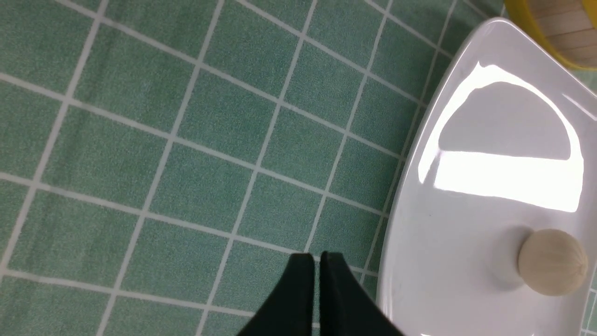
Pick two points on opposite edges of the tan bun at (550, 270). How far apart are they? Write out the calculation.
True size ≈ 5.1 cm
Edges: (546, 295), (559, 230)
Apparent size = √((559 − 546)² + (295 − 230)²) = 66 px
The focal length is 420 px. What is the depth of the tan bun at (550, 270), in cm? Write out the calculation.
Distance from the camera = focal length × true size / apparent size = 420 × 5.1 / 66 = 32.5 cm
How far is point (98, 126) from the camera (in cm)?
19.2
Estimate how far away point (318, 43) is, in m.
0.244
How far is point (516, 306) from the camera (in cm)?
34.2
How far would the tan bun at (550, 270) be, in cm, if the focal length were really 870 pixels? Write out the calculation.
Distance from the camera = focal length × true size / apparent size = 870 × 5.1 / 66 = 67.2 cm
